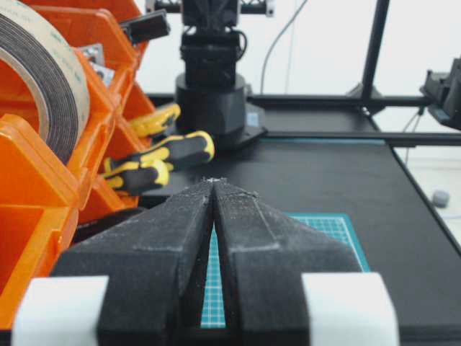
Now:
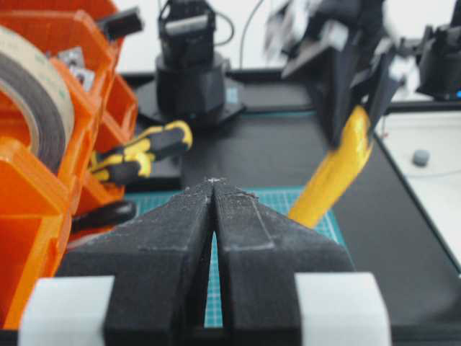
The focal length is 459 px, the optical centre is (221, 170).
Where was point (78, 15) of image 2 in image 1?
[100, 12]
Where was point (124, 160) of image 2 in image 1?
[140, 167]
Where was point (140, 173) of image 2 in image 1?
[156, 181]
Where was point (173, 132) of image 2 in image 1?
[194, 140]
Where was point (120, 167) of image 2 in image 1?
[136, 173]
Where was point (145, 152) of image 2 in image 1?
[163, 160]
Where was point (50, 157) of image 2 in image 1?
[59, 147]
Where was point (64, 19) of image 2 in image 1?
[86, 14]
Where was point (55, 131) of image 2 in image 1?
[67, 118]
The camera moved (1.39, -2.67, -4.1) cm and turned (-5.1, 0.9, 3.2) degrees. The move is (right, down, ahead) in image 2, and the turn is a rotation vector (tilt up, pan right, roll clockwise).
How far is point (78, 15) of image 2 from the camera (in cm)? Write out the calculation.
Match in image 1: (100, 12)
Lens distortion: small
With the camera's turn undone = (100, 12) rotated by (5.1, -0.9, -3.2) degrees = (78, -28)
Shift in y = -28 − 15 = -43 px
Pixels from centre = -28 − 170 = -198 px
Depth = (focal length × move down − pixels from centre × move ahead) / shift = (459 × (-2.67) − (-198) × (-4.1)) / (-43) = (-1225.53 − 811.8) / (-43) = -2037.33 / (-43) = 47.4 cm
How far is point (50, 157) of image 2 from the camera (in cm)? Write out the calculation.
Match in image 1: (59, 147)
Lens distortion: small
With the camera's turn undone = (59, 147) rotated by (5.1, -0.9, -3.2) degrees = (47, 115)
Shift in y = 115 − 157 = -42 px
Pixels from centre = 115 − 170 = -55 px
Depth = (focal length × move down − pixels from centre × move ahead) / shift = (459 × (-2.67) − (-55) × (-4.1)) / (-42) = (-1225.53 − 225.5) / (-42) = -1451.03 / (-42) = 34.5 cm
